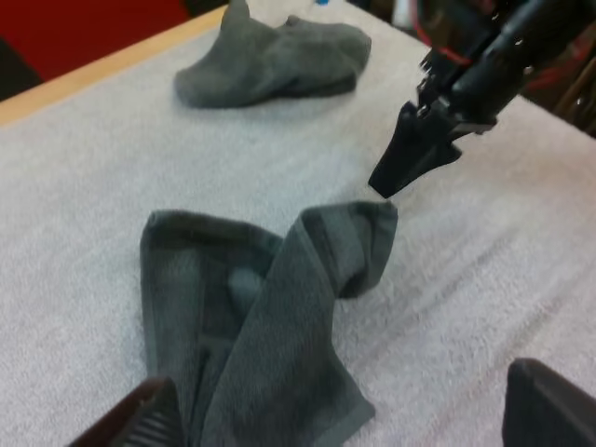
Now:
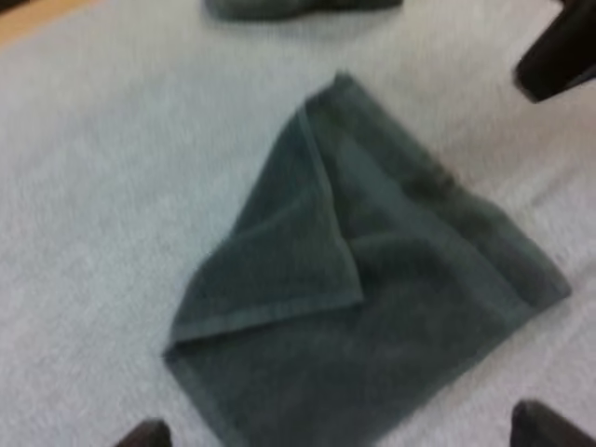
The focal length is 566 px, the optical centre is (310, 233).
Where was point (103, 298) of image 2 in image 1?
[75, 364]
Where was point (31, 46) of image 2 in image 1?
[14, 135]
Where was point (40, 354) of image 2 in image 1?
[12, 420]
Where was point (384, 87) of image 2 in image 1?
[340, 161]
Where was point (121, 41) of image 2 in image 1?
[98, 128]
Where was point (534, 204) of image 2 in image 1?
[481, 262]
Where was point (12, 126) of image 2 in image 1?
out of view
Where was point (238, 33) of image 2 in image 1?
[207, 118]
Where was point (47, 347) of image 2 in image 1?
[20, 413]
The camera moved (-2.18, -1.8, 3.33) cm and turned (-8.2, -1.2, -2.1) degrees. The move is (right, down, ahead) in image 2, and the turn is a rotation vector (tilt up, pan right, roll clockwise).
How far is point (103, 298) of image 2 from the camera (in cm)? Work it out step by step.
Same point in image 1: (75, 364)
Lens distortion: small
Without the rotation = (75, 364) rotated by (8.2, 1.2, 2.1) degrees = (91, 272)
Parallax in y = 272 − 298 = -26 px
Pixels from centre = 272 − 233 = 39 px
Depth = (focal length × move down − pixels from centre × move ahead) / parallax = (566 × (-1.8) − 39 × 3.33) / (-26) = (-1018.8 − 129.87) / (-26) = -1148.67 / (-26) = 44.2 cm
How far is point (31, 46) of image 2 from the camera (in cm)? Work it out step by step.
Same point in image 1: (14, 135)
Lens distortion: small
Without the rotation = (14, 135) rotated by (8.2, 1.2, 2.1) degrees = (24, 39)
Parallax in x = 24 − 31 = -7 px, too small to triangulate
Estimated depth ≈ 52.5 cm
